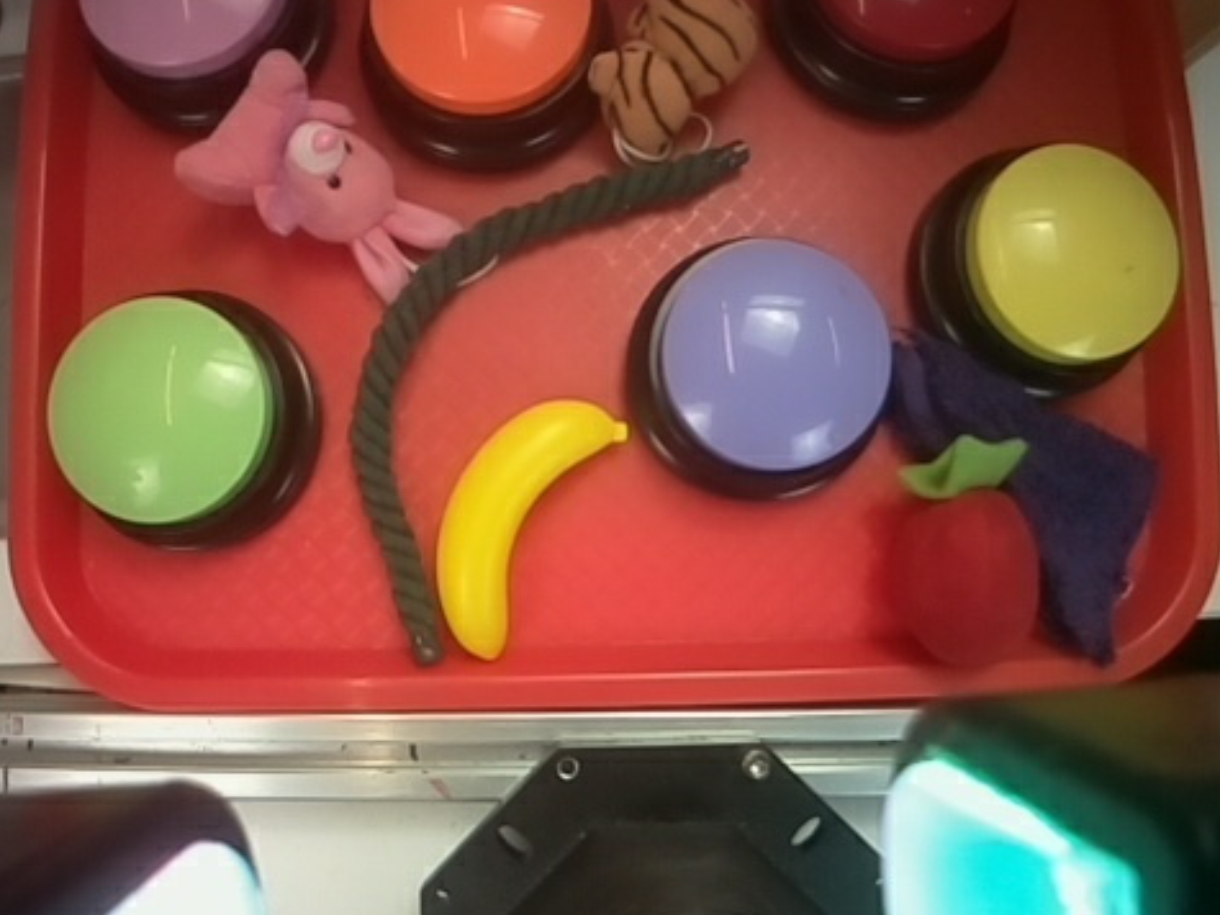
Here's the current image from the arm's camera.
Query: For a vector drawn from the red plush strawberry at pixel <964, 577> to the yellow banana in image coordinates, does its horizontal component point left or right?
Result: left
Query: If a reach ended at the pink plush at pixel <312, 158> instead of the lavender button at pixel <769, 355>, which way must the arm go to fix it, right or left?
Result: right
Query: If the light green button at pixel <165, 409> were pushed directly away from the lavender button at pixel <769, 355>, would it move to the right or left in the image?
Result: left
Query: As a shutter curtain closes across the frame starting from the left, which is hidden last, the striped plush at pixel <676, 42> or the red plush strawberry at pixel <964, 577>?
Result: the red plush strawberry
Query: If a horizontal line sweeps down the photo from its top edge, which would it touch first, the yellow button at pixel <1072, 258> or the light green button at pixel <165, 409>?
Result: the yellow button
